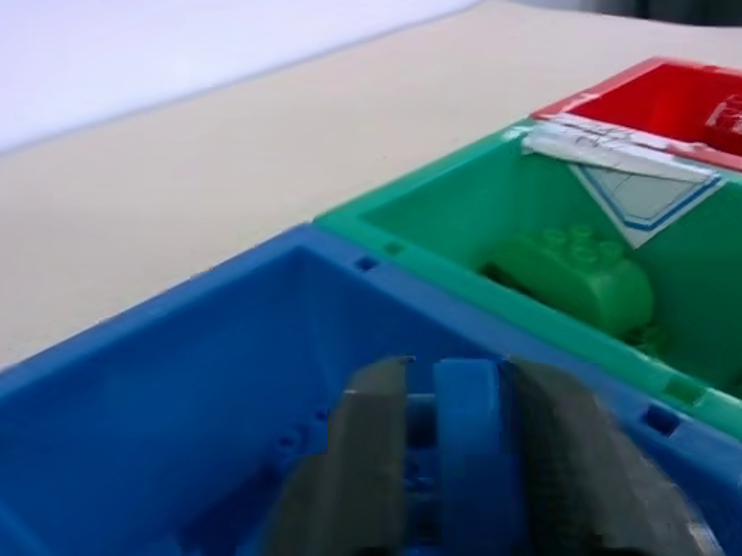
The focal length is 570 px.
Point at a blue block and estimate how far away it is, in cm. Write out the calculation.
Position in the image: (469, 453)
Opposite edges: (439, 467), (519, 463)
Size in the image = sqrt((519 - 439)**2 + (467 - 463)**2) = 80 px
Physical size ~ 1.2 cm
Depth = focal length * physical size / size in the image = 570 * 1.2 / 80 = 8.6 cm
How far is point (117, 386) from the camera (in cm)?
15.3
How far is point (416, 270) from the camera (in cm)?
16.4
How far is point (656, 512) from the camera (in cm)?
6.1
